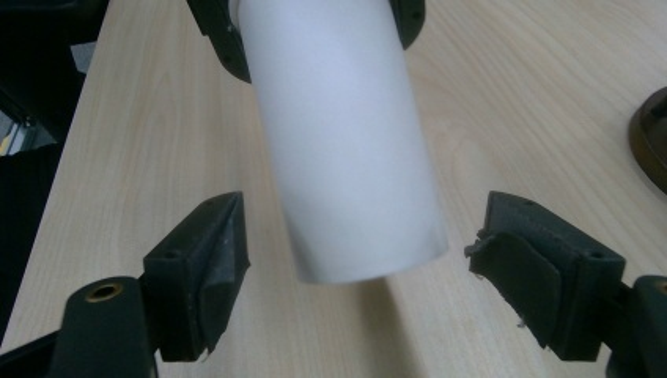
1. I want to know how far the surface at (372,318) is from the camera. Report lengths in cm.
15.5 centimetres
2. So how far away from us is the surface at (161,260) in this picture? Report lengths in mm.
63 millimetres
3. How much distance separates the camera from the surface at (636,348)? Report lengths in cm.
5.8 centimetres
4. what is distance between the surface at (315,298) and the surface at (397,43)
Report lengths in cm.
11.6 centimetres
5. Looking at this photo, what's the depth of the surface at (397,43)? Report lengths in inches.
4.1 inches
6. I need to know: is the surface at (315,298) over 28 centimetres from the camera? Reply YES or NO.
NO
